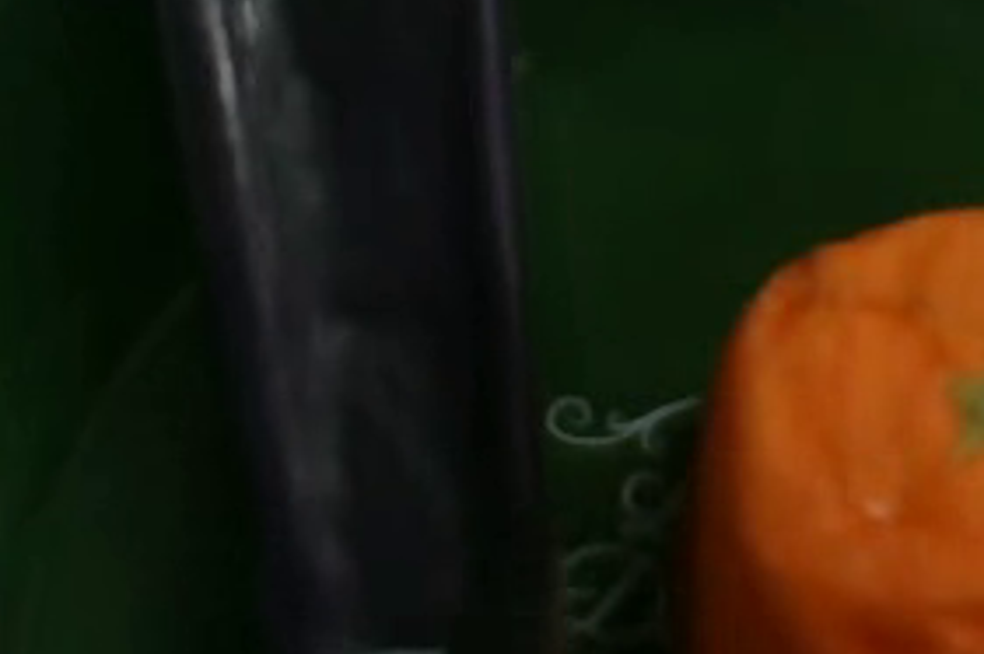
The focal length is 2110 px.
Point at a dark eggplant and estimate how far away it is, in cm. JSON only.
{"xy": [334, 173], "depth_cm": 21.4}
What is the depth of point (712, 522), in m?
0.210
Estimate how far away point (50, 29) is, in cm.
24.7
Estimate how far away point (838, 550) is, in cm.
19.6
